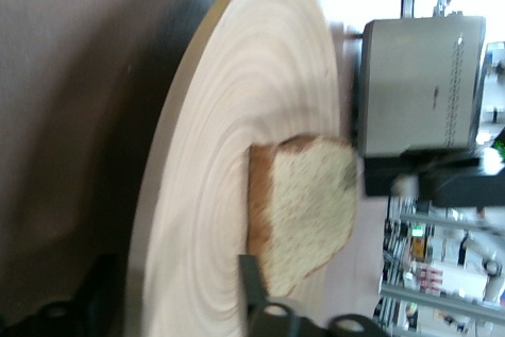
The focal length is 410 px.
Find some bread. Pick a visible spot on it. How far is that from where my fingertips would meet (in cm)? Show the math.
Where the fingertips would meet: at (177, 292), depth ~ 16.4 cm
Bread: at (302, 177), depth ~ 29.9 cm
Ahead = object depth - fingertip depth = 29.9 - 16.4 = 13.5 cm
Right of the fingertips ~ 8.2 cm
Down from the fingertips ~ -3.3 cm
Total distance = sqrt(ahead**2 + right**2 + down**2) = sqrt(13.5**2 + 8.2**2 + (-3.3)**2) = 16.1 cm
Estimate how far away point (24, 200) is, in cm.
14.4
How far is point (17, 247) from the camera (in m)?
0.143
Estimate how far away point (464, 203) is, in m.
0.344
